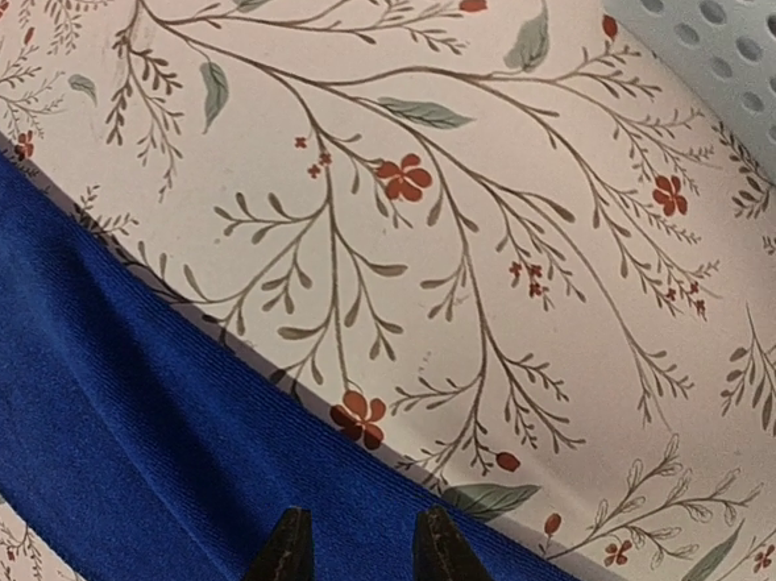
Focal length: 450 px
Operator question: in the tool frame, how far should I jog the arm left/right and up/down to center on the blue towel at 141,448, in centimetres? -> Left: 7.7 centimetres / down: 2.2 centimetres
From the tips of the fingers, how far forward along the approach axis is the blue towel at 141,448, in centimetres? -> 4.2 centimetres
